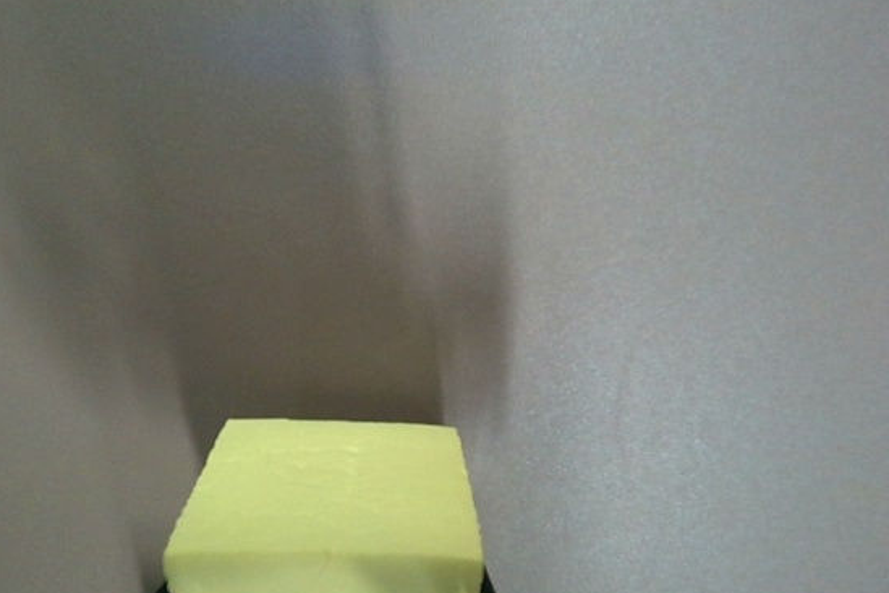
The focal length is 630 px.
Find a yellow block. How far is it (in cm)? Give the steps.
Location: (326, 548)
Opposite edges: (167, 576), (481, 576)
Apparent size = 481 - 167 = 314 px
Actual size ≈ 5.9 cm
Distance = focal length * actual size / apparent size = 630 * 5.9 / 314 = 11.8 cm
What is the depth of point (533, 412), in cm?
17.7
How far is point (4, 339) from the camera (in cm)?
19.2
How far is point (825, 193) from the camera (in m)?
0.153
